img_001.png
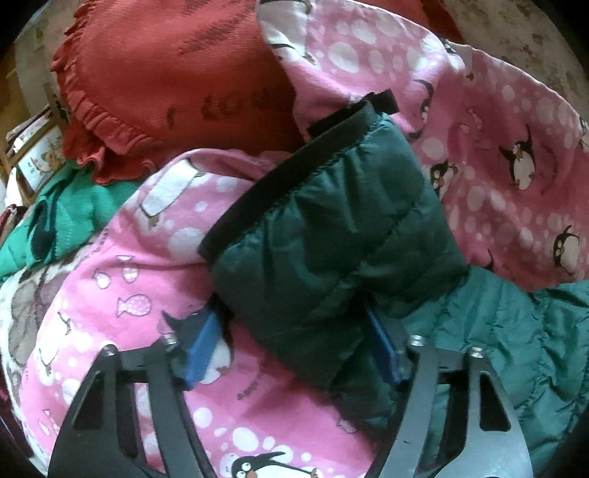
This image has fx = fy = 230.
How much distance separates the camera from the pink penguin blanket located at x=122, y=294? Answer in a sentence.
That's 9.7 centimetres.
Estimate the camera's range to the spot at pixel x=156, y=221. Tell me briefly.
Around 10.3 centimetres.
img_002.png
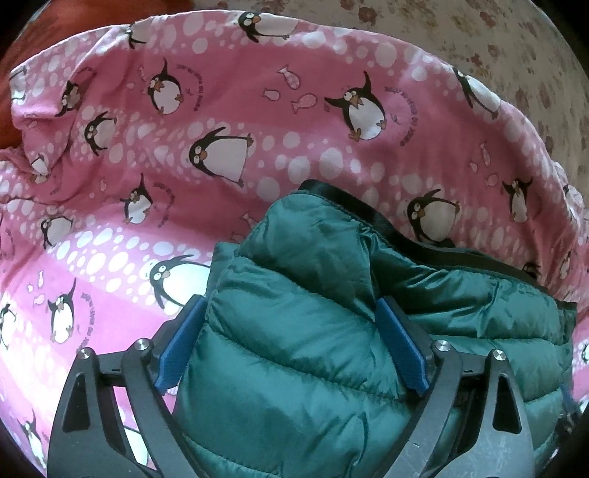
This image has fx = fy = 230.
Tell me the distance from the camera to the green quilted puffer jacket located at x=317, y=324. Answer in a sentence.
It's about 9.3 centimetres away.
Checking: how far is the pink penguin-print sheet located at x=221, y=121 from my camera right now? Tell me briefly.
Roughly 16.2 centimetres from the viewpoint.
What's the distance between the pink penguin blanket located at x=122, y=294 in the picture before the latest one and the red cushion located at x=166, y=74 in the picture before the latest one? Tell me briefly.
Straight line: 12.8 centimetres.
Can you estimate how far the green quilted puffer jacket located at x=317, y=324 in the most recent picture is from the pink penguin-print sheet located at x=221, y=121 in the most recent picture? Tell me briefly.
approx 16.5 centimetres
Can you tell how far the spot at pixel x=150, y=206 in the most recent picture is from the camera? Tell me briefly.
19.5 centimetres.
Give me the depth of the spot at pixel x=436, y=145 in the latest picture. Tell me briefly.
Roughly 14.4 centimetres from the viewpoint.
